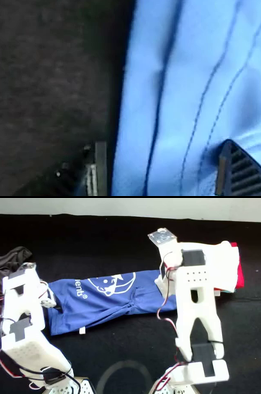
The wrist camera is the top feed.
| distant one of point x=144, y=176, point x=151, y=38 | Point x=144, y=176 |
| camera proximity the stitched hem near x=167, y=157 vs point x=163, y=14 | Point x=163, y=14 |
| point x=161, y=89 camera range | 12 cm |
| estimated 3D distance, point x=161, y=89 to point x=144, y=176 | 3 cm |
